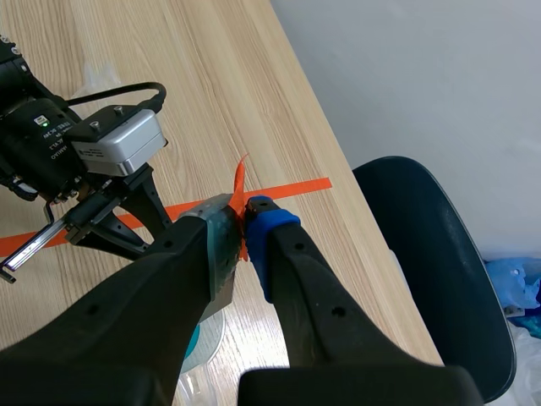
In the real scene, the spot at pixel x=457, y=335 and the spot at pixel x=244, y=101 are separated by 53.0 cm, point to point.
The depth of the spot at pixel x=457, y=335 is 54.7 cm.
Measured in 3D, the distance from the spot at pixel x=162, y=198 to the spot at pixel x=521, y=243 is 162.9 cm.
